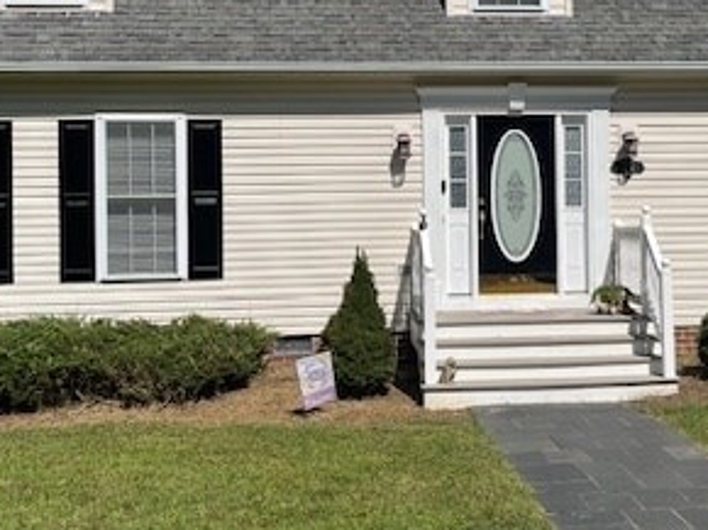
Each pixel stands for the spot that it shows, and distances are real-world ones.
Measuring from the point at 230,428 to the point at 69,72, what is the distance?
4.29m

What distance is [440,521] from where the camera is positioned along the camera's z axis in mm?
6487

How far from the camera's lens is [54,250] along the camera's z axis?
473 inches

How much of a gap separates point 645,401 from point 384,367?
2.47 metres

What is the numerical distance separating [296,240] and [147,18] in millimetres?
2871

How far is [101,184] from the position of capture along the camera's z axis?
1195 centimetres

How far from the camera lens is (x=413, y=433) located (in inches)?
362

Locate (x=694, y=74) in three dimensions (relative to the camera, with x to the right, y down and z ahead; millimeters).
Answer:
(3697, -2066, 11894)

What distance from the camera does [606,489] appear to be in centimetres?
727

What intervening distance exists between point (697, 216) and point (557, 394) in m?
3.09

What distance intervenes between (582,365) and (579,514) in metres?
4.25

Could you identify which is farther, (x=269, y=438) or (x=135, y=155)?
(x=135, y=155)

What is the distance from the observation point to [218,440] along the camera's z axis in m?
9.06

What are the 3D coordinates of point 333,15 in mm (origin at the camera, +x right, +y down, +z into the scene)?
(-225, -2740, 12376)

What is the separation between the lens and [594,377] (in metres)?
10.7

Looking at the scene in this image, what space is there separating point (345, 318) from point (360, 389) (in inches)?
26.9

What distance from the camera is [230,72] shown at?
38.6 feet

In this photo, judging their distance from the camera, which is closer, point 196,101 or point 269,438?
point 269,438

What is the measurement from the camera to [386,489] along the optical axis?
287 inches

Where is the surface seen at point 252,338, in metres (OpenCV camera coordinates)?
(-1.00, 0.72, 11.52)
